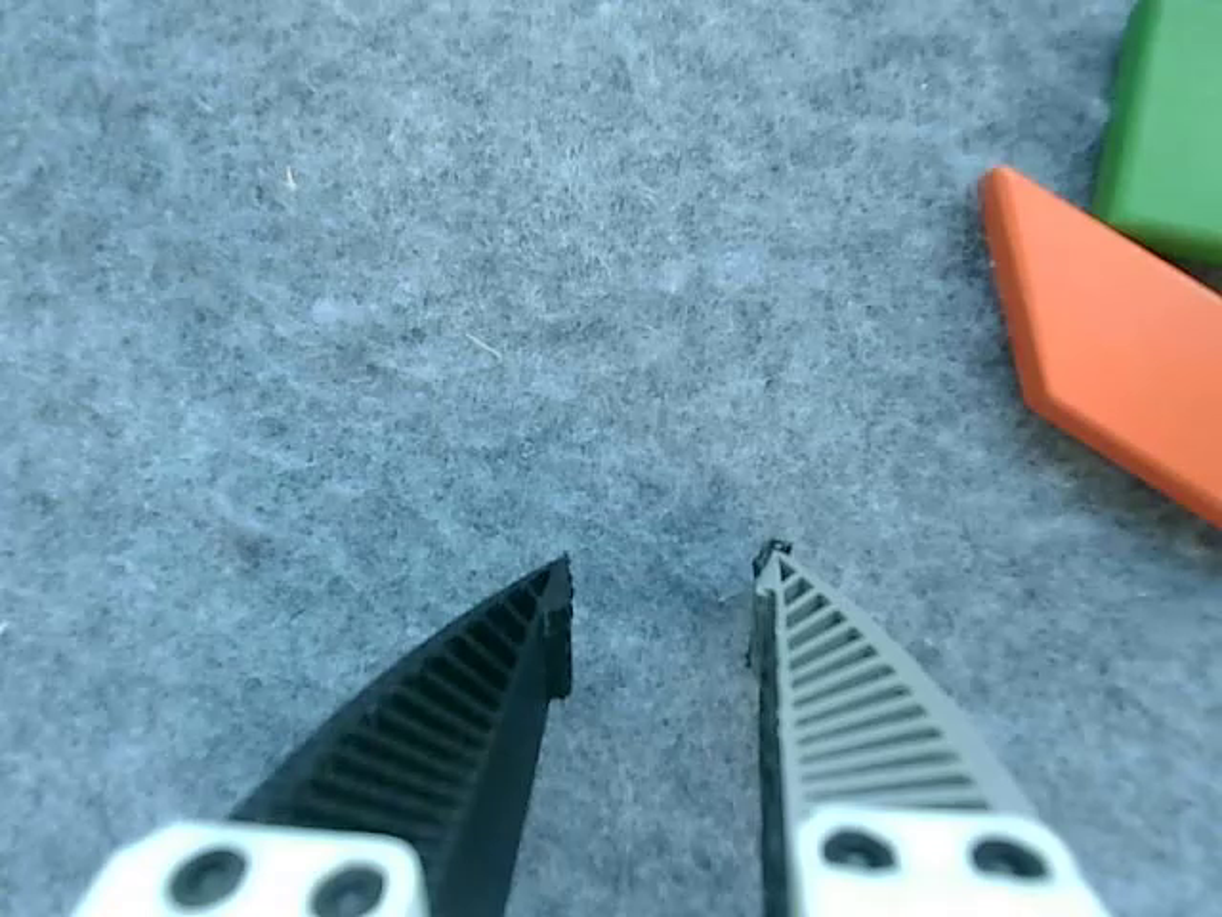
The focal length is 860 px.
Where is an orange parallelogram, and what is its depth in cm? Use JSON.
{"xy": [1114, 329], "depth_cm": 11.7}
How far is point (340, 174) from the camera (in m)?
0.136
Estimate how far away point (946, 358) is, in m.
0.128
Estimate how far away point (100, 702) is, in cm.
13.5
